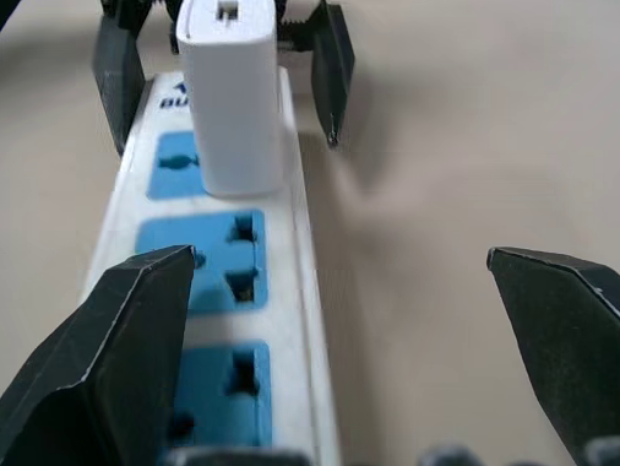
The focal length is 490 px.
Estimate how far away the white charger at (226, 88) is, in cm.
11.6
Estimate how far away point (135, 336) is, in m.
0.068
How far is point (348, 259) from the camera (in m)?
0.164
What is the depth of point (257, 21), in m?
0.109
